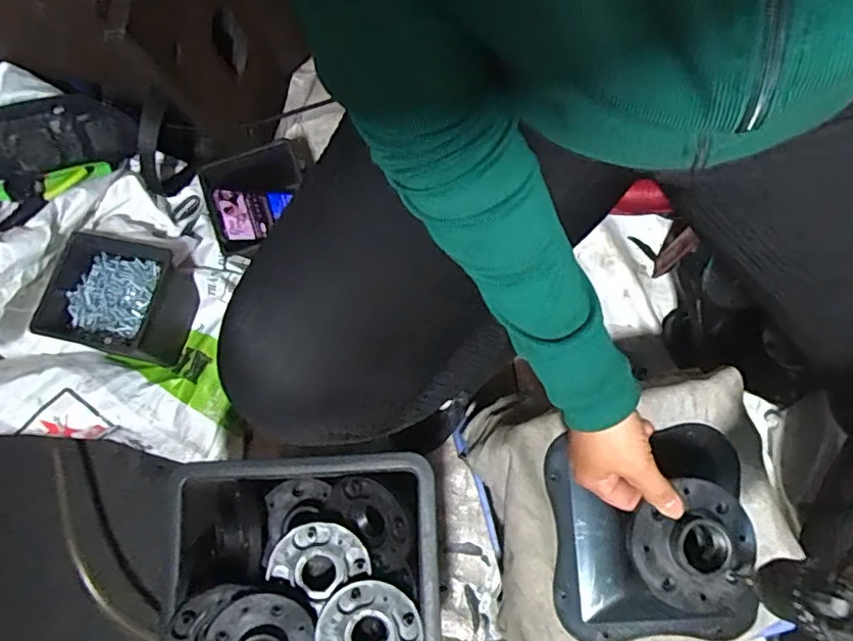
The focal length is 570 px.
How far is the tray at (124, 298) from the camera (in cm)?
71.1
